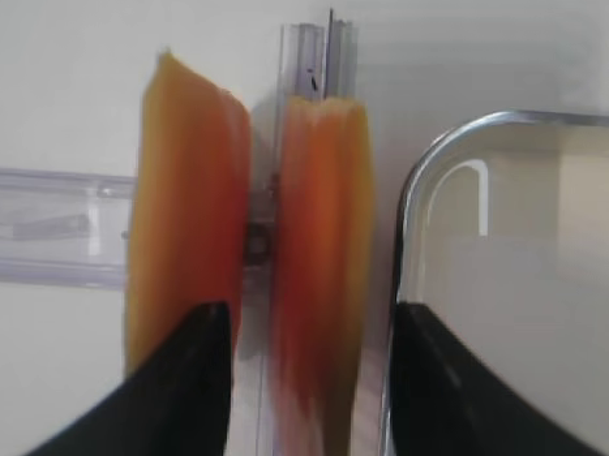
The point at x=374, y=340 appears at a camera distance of 200 mm.
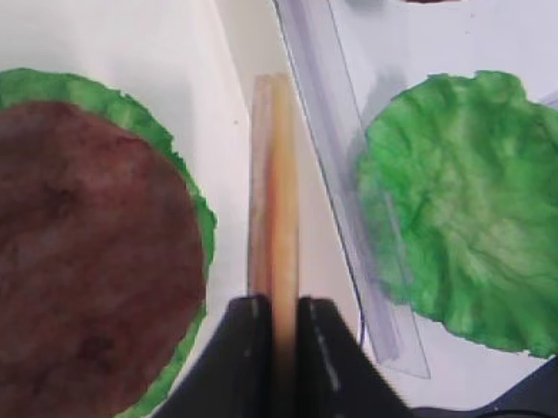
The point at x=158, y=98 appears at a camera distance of 245 mm.
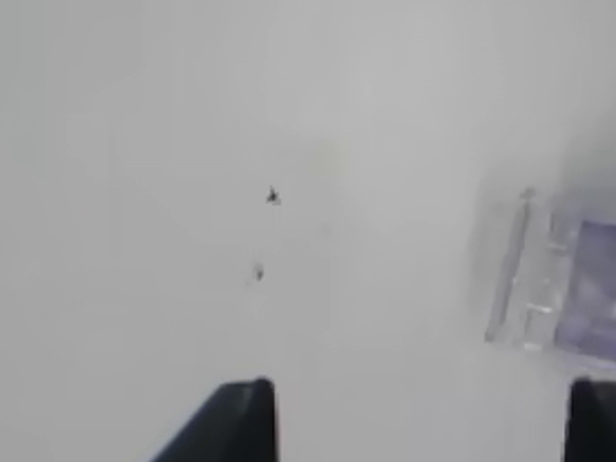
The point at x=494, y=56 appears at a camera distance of 263 mm.
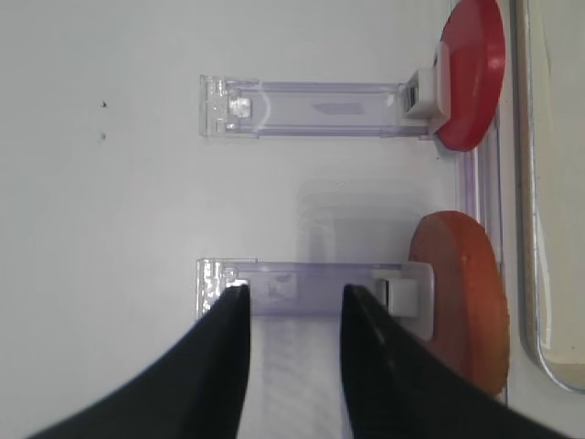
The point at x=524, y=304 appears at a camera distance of 282 mm.
